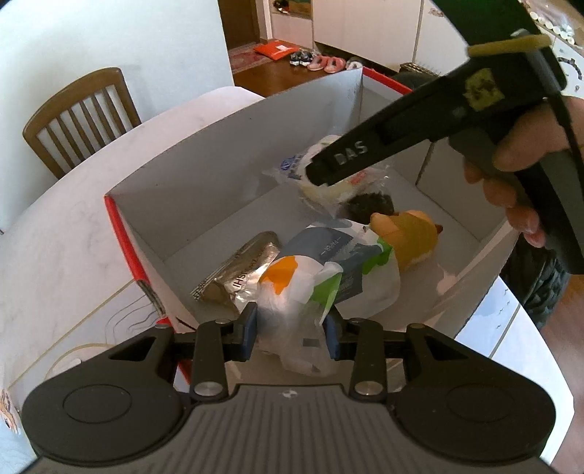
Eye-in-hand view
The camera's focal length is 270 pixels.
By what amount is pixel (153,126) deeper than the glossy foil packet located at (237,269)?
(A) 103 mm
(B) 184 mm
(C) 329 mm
B
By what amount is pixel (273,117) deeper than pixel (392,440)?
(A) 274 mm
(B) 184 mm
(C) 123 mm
B
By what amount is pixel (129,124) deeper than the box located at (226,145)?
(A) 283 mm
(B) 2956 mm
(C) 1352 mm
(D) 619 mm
D
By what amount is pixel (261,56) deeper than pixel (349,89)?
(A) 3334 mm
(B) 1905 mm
B
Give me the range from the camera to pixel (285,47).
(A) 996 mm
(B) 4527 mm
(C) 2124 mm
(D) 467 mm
C
